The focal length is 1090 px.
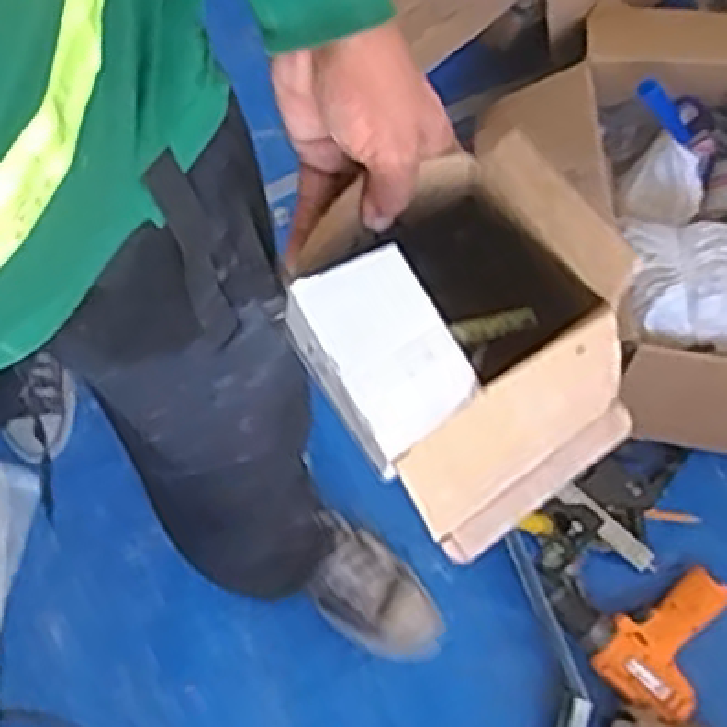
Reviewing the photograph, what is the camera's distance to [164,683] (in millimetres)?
1314

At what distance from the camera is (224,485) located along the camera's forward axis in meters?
0.820

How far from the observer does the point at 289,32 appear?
1.741ft

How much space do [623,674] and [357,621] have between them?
30.7 cm

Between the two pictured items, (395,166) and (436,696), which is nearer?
(395,166)

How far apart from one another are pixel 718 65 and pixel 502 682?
0.822m

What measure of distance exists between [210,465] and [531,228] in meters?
0.323

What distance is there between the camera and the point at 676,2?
151.0 cm

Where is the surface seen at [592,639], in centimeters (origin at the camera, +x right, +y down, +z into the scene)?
(25.4, 31.0, 133.8)

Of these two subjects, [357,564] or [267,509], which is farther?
[357,564]

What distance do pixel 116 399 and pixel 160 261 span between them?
0.173 metres

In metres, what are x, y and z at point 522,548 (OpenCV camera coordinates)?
(0.182, 0.214, 1.363)

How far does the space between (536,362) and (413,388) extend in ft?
0.216

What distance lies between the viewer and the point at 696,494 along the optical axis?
1.394m

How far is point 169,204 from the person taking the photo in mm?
556

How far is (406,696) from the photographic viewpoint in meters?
1.334

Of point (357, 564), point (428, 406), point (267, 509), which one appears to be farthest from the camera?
point (357, 564)

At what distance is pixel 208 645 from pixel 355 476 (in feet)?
0.862

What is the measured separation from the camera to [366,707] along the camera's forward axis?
1.330 m

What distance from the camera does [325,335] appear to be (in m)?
0.556

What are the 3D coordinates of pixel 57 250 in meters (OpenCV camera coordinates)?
(-0.146, -0.053, 0.507)

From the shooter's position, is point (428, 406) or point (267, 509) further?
point (267, 509)

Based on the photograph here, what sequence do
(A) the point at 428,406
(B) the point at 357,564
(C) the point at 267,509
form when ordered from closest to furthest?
(A) the point at 428,406, (C) the point at 267,509, (B) the point at 357,564
